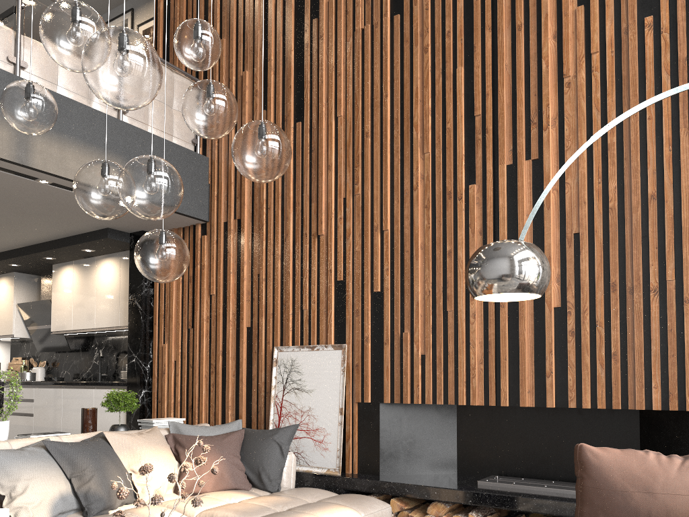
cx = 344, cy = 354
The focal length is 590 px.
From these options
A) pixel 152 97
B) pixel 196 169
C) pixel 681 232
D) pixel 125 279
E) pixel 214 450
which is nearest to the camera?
pixel 152 97

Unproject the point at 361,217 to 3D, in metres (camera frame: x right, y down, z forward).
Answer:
(0.13, -1.07, 4.57)

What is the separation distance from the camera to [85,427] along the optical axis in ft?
14.2

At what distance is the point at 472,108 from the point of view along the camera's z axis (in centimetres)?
410

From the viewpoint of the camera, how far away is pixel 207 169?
5.48m

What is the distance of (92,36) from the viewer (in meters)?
1.74

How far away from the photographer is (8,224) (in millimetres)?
5601

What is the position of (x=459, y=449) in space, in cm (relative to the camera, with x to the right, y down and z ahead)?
(88, 73, 453)

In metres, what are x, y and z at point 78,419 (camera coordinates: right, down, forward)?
(-2.85, 0.70, 6.31)

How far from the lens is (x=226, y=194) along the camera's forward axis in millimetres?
5385

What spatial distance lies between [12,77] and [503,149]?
11.0ft

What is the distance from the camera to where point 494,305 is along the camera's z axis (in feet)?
12.9

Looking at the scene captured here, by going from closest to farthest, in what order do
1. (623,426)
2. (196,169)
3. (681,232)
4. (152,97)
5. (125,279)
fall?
(152,97) → (681,232) → (623,426) → (196,169) → (125,279)

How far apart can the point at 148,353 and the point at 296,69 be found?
2968 millimetres

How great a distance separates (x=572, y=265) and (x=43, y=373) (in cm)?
672

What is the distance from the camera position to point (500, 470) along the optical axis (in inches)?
171

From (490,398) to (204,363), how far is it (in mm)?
2732

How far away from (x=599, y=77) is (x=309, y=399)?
9.74 feet

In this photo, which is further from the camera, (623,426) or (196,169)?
(196,169)

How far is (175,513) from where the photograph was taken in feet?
11.6

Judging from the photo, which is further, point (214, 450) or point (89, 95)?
point (89, 95)

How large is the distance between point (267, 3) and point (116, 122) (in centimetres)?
178
